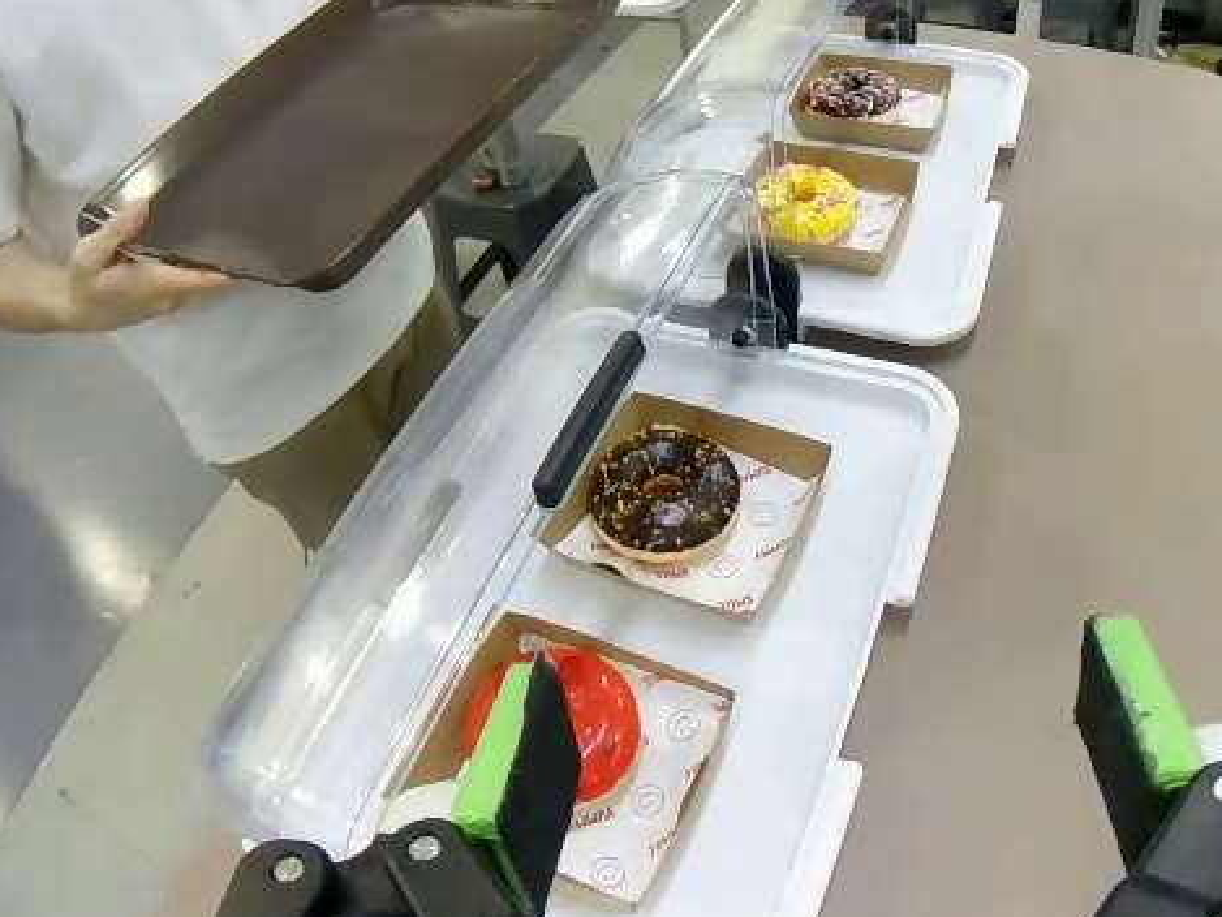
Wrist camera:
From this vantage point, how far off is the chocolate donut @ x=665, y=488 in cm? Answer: 56.5
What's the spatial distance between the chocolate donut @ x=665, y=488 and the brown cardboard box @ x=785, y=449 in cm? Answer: 8.2
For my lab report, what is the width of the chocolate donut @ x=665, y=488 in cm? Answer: 8.9
